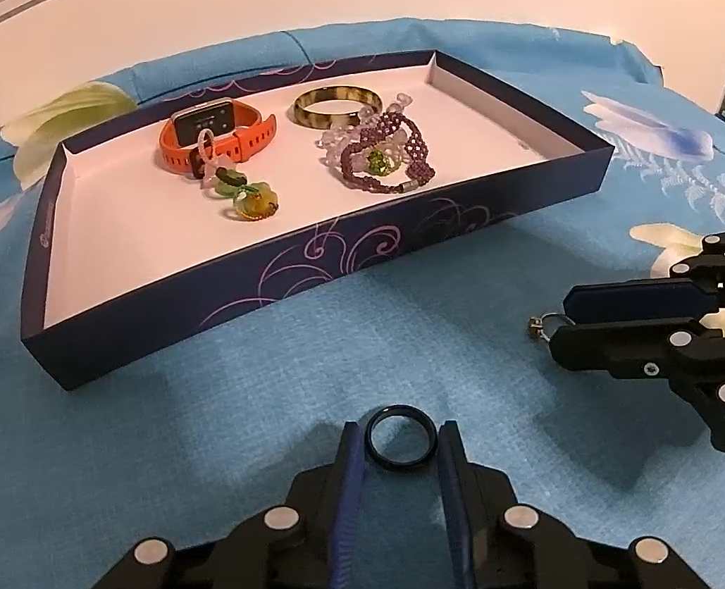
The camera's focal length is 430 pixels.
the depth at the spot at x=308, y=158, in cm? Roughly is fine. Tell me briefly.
The camera is separated from the spot at x=308, y=158 by 24 cm.

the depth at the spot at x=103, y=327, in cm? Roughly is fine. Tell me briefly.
The camera is separated from the spot at x=103, y=327 by 13 cm.

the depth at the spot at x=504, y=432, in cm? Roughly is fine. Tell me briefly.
The camera is separated from the spot at x=504, y=432 by 13 cm.

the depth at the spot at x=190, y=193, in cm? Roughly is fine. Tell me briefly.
The camera is separated from the spot at x=190, y=193 by 22 cm.

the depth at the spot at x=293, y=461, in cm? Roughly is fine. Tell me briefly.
The camera is separated from the spot at x=293, y=461 by 12 cm.

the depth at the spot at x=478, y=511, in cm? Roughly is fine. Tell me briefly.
The camera is separated from the spot at x=478, y=511 by 8 cm.

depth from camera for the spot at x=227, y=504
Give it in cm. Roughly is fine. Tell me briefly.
The spot at x=227, y=504 sits 11 cm from the camera.

